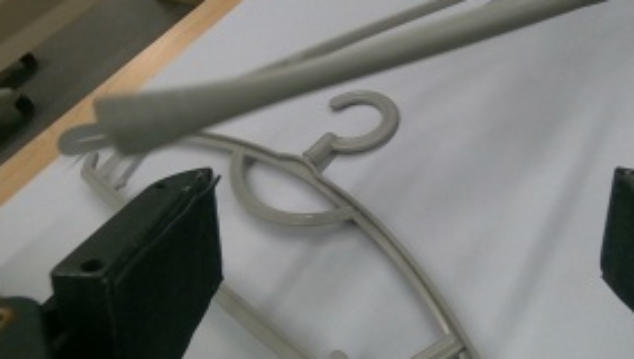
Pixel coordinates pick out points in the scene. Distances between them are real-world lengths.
Query: What's the spatial distance between the spot at (614, 234) and the spot at (359, 277)?
Result: Close to 19.9 cm.
Query: What's the spatial distance between the spot at (323, 28) and the spot at (43, 23)?
Result: Close to 120.0 cm.
Query: What's the spatial distance between the spot at (469, 142) and the spot at (249, 189)?
Result: Close to 15.7 cm.
